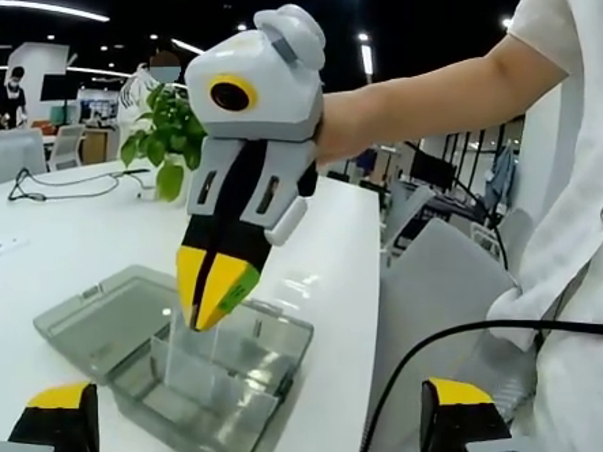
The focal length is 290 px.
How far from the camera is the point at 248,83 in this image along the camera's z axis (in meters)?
0.14

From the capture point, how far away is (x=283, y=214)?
0.532 ft

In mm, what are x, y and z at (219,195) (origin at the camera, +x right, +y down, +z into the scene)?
(-51, -20, 175)

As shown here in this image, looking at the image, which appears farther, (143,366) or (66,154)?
(66,154)

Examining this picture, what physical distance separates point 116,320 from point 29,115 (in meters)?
5.05

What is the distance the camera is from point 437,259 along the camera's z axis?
1.329 ft

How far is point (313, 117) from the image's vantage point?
0.552 feet

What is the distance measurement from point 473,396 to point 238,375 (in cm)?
21.4

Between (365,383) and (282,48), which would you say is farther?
(365,383)

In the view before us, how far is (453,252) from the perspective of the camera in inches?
14.98

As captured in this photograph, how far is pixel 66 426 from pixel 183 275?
0.379 ft

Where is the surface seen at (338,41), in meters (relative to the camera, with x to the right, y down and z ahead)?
(0.694, -2.939, 3.871)

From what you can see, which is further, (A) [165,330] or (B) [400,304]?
(B) [400,304]

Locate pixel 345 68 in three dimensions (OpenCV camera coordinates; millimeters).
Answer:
(867, -2819, 4568)

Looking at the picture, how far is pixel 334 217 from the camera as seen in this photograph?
904 mm

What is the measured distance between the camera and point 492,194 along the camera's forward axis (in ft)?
7.74

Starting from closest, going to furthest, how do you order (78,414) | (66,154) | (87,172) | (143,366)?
(78,414)
(143,366)
(87,172)
(66,154)

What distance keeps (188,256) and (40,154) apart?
1.16 m

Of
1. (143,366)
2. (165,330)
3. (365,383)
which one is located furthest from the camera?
(365,383)

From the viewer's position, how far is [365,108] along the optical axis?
0.721 feet

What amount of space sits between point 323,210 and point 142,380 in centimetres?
81.2

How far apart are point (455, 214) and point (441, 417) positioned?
290.4 cm

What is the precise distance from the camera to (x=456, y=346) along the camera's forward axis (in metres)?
0.23
